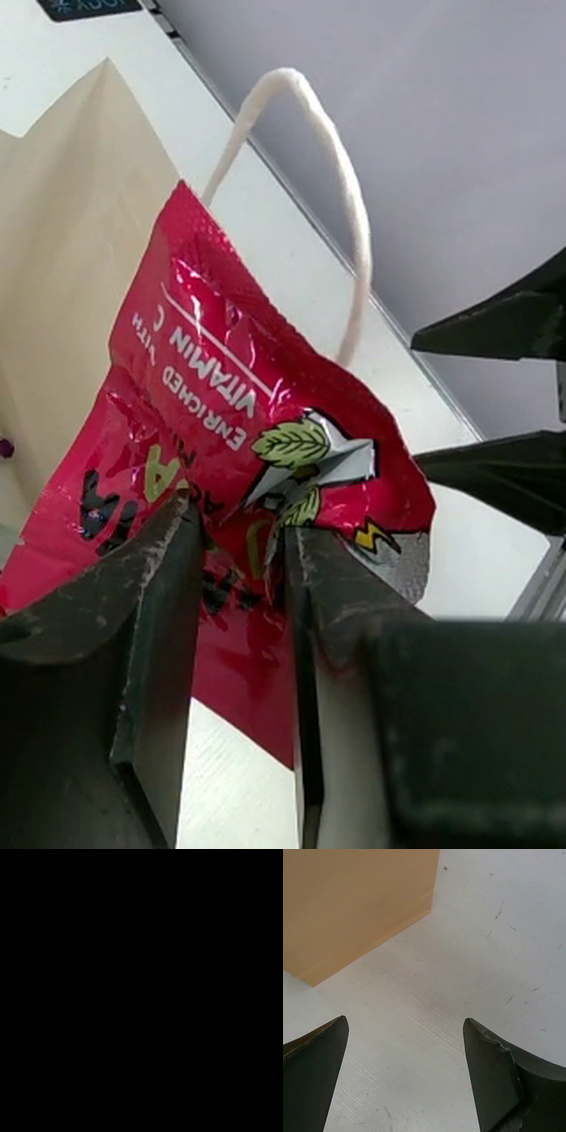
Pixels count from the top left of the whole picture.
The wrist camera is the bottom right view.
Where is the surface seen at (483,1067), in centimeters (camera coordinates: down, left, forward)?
(3.4, -2.6, 10.9)

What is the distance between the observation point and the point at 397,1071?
0.335 meters

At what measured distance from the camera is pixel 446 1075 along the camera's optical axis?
1.109ft

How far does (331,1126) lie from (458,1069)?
18.3 centimetres

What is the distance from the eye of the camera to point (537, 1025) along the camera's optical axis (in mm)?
361

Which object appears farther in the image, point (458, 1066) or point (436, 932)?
point (436, 932)

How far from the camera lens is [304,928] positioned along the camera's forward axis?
0.226 meters

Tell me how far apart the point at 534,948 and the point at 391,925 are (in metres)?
0.218

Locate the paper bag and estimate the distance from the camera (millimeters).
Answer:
[326, 897], 210 millimeters

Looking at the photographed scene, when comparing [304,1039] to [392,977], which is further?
[392,977]

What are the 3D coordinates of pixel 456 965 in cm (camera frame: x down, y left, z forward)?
(-3.6, -4.7, 37.0)

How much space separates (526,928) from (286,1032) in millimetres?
384

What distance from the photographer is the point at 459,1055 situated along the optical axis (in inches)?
13.57

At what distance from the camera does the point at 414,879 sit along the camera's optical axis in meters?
0.279

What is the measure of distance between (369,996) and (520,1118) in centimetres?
30.2

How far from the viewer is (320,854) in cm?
16.9

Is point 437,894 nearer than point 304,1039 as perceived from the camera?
No

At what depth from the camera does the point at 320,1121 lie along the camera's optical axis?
106mm
